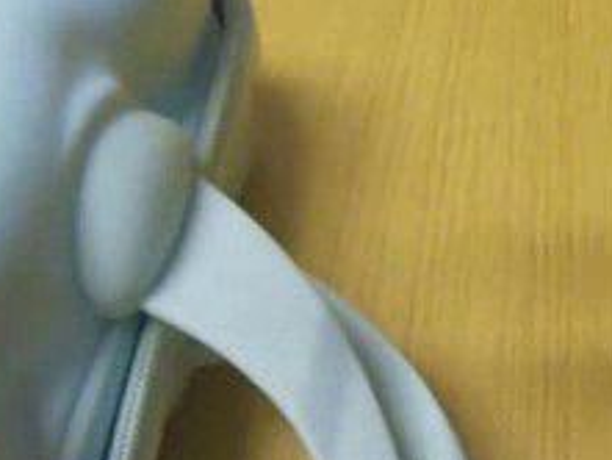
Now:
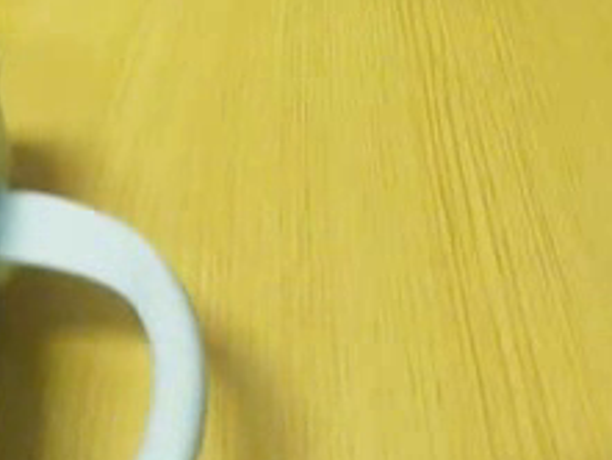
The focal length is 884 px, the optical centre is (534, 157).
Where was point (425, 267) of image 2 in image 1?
out of view
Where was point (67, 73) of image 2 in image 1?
out of view
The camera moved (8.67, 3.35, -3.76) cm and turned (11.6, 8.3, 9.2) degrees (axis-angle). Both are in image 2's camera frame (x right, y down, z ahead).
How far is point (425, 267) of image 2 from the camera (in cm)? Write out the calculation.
Match in image 1: out of view, so can't triangulate
Estimated depth ≈ 29.3 cm
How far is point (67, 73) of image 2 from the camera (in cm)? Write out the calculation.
Match in image 1: out of view, so can't triangulate
Estimated depth ≈ 34.9 cm
